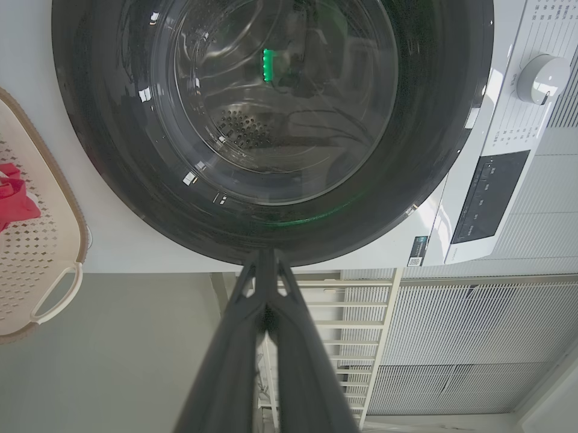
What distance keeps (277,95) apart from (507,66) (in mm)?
333

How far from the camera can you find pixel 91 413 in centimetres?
65.3

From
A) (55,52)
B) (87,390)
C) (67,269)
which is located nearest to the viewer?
(55,52)

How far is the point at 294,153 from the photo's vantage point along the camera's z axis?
450 mm

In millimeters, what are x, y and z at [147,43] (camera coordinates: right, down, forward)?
(-174, -215, 352)

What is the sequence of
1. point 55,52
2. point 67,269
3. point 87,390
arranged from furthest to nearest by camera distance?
point 87,390
point 67,269
point 55,52

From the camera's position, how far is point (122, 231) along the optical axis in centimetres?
45.2

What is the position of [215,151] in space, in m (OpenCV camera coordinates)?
(-0.112, -0.100, 0.443)

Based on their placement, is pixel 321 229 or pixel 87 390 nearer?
pixel 321 229

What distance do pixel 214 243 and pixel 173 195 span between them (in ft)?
0.31

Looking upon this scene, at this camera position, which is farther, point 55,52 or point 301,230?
point 301,230

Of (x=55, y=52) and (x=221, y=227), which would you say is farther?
(x=221, y=227)

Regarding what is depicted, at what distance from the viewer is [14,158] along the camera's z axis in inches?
14.32

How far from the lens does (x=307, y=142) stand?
0.44m

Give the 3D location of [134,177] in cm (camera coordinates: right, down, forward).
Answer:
(-21.3, -5.4, 39.0)

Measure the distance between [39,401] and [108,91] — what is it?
600 mm

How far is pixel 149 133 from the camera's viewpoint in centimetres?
39.6

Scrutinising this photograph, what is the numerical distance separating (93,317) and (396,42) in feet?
2.70

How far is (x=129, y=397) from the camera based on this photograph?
829 mm

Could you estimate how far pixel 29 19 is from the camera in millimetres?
334

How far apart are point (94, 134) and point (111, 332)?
2.031ft

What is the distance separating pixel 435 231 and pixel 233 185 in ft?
1.26

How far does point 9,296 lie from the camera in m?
0.40
